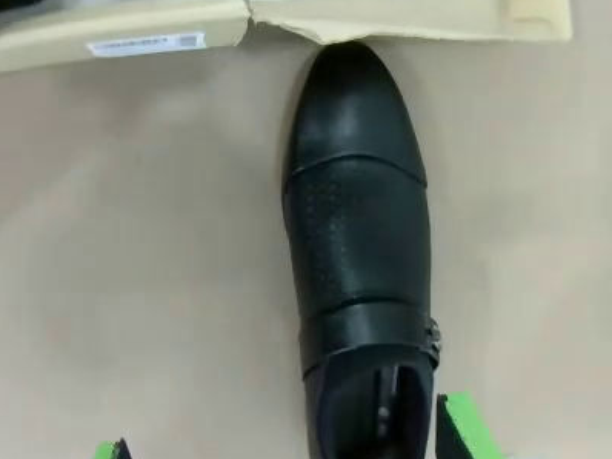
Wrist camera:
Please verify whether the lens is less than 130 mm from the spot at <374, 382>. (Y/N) N
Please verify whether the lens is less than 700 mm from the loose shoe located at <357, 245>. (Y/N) Y
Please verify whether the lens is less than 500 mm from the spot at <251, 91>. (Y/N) Y
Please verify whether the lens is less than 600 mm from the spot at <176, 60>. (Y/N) Y
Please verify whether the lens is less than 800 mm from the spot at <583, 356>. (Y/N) Y
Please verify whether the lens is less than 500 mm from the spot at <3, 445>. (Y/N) Y
